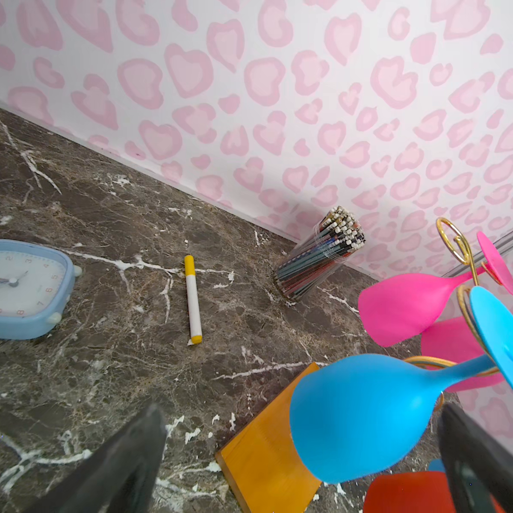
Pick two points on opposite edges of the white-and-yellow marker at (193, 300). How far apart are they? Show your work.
Physical size ~ 13.8 cm
Edges: (189, 255), (197, 343)
Size in the image = sqrt((197 - 189)**2 + (343 - 255)**2) = 88 px
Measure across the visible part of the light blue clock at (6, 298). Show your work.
Physical size ~ 9.8 cm
Edges: (1, 338), (14, 240)
Size in the image = sqrt((14 - 1)**2 + (338 - 240)**2) = 99 px
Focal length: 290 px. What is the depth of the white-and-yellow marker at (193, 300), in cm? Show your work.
Depth = focal length * physical size / size in the image = 290 * 13.8 / 88 = 45.5 cm
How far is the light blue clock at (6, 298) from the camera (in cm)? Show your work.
Depth = focal length * physical size / size in the image = 290 * 9.8 / 99 = 28.7 cm
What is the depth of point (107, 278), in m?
0.392
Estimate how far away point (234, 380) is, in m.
0.422
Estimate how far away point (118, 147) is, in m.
0.528
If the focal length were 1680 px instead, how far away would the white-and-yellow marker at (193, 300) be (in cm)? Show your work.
Depth = focal length * physical size / size in the image = 1680 * 13.8 / 88 = 263.5 cm
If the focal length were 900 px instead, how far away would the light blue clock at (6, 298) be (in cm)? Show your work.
Depth = focal length * physical size / size in the image = 900 * 9.8 / 99 = 89.1 cm
